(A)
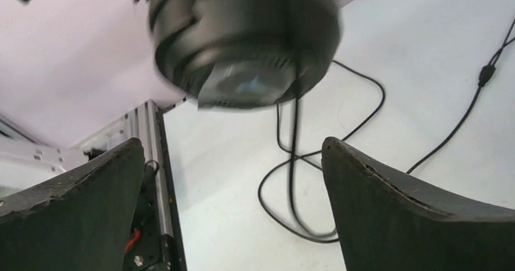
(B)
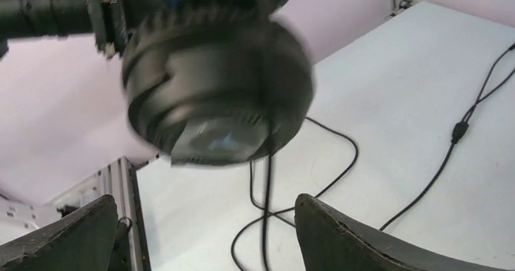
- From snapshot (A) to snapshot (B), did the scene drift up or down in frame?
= down
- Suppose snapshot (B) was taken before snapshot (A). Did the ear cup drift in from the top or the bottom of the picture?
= the bottom
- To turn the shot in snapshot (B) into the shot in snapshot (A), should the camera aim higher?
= no
